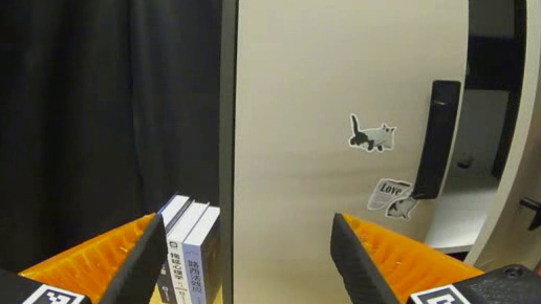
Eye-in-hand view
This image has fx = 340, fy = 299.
Is the gap between the camera and the dark vertical handle at (437, 139) smaller than 20 cm? Format: JSON
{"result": false}
Report the point-to-point distance between point (207, 250) and the dark vertical handle at (437, 139). Answer in cm. Format: JSON
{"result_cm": 45.8}
Which is nearest the camera out of point (502, 128) and point (95, 244)? Format: JSON
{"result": "point (95, 244)"}
I want to know how far point (441, 240) is from the camera. Answer in cm. Format: JSON
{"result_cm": 45.1}
